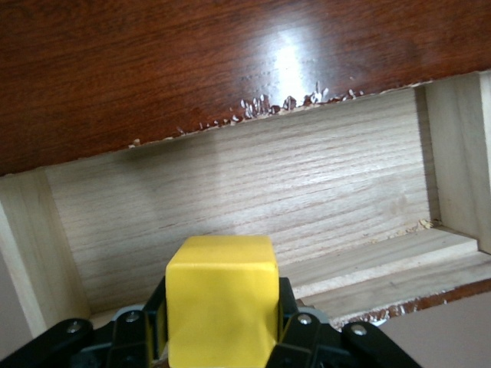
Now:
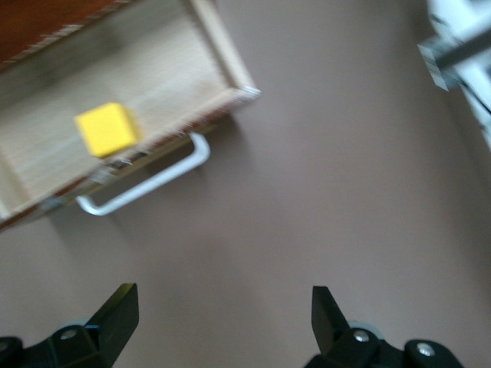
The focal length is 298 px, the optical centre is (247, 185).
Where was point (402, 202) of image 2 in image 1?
out of view
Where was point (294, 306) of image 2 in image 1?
out of view
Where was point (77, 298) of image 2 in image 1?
out of view
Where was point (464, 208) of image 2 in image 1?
out of view
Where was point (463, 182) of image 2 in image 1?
out of view
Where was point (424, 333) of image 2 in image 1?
out of view
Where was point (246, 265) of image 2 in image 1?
out of view
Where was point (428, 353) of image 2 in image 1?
on the gripper
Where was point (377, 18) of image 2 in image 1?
out of view
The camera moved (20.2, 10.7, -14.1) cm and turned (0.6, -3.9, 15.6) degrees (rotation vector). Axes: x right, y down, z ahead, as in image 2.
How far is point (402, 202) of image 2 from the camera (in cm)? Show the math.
In image 1: out of view, so can't triangulate
Estimated depth ≈ 52.6 cm
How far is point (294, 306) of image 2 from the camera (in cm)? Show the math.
In image 1: out of view, so can't triangulate
Estimated depth ≈ 52.9 cm
